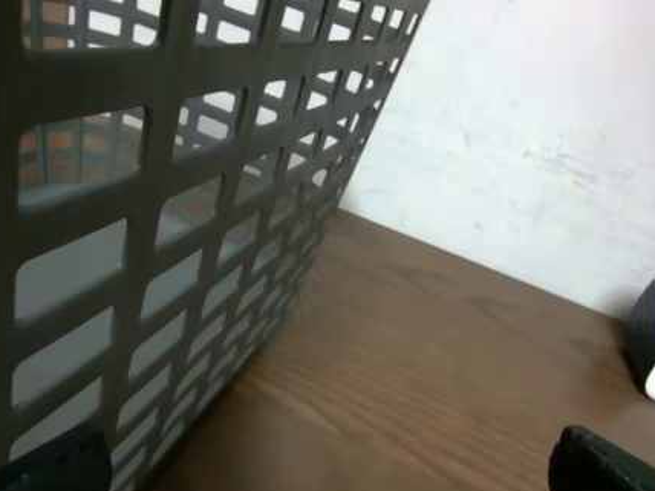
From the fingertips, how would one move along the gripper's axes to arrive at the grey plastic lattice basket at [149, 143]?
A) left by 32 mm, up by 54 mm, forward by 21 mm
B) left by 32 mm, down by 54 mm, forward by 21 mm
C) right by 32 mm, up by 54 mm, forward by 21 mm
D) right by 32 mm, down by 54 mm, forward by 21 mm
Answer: A) left by 32 mm, up by 54 mm, forward by 21 mm
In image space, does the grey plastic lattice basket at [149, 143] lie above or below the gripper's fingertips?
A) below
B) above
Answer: B) above
